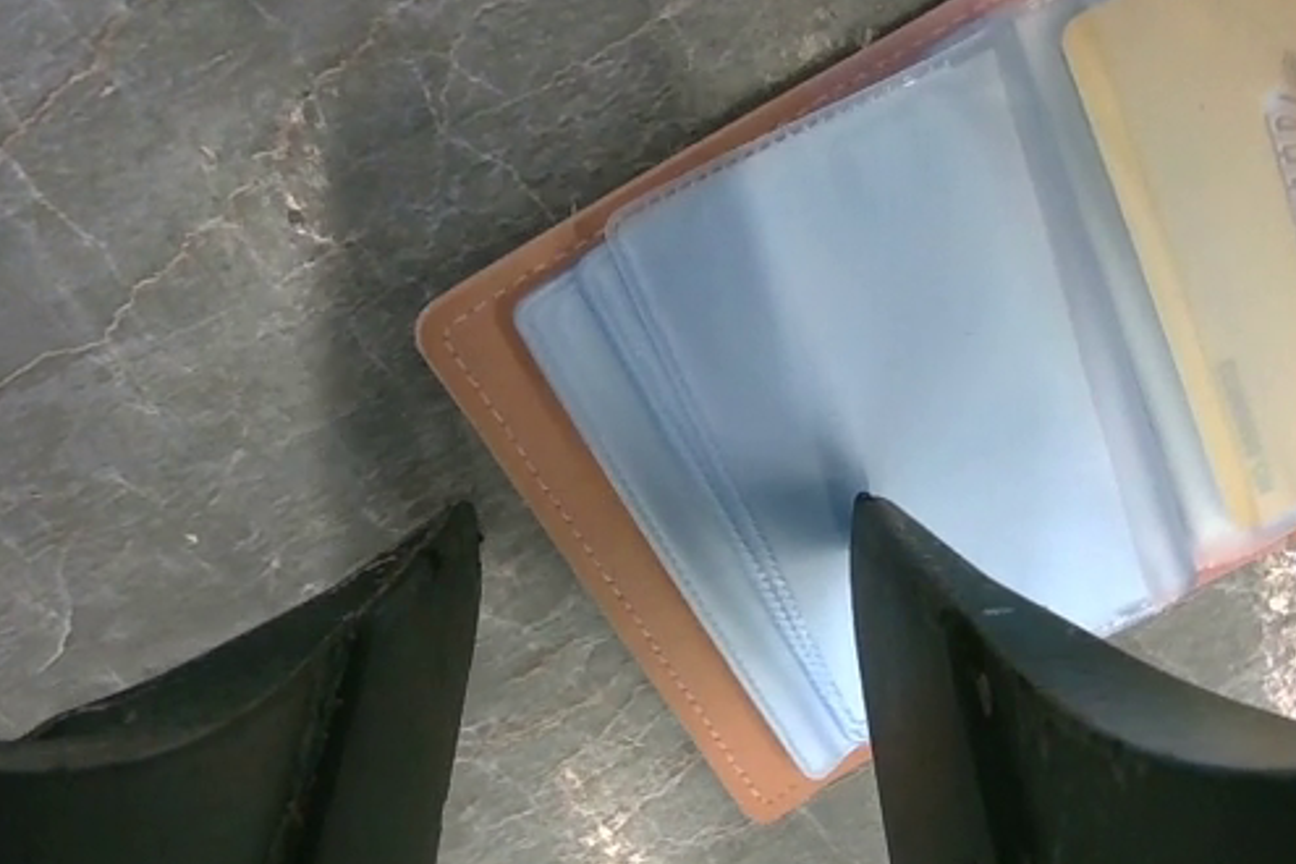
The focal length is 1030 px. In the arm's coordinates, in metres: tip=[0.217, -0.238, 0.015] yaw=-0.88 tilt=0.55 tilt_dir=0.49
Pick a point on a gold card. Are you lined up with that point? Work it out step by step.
Gold card: pixel (1289, 213)
Where the gripper would land: (659, 523)
Offset right in the picture ≈ 0.090 m
Offset up in the picture ≈ 0.044 m
Picture right, in the arm's axes = (cos(yaw), sin(yaw)) = (cos(-0.88), sin(-0.88)) = (0.637, -0.771)
Picture up, in the arm's axes = (-sin(yaw), cos(yaw)) = (0.771, 0.637)
Move = offset right × picture right + offset up × picture up = 0.090 × (0.637, -0.771) + 0.044 × (0.771, 0.637) = (0.091, -0.041) m
New position = tip + move = (0.217, -0.238) + (0.091, -0.041) = (0.308, -0.279) m
Distance to move = √(0.091² + (-0.041)²) = 0.100 m
Lined up (within 0.02 m)? 0.100 ≥ 0.02, so no
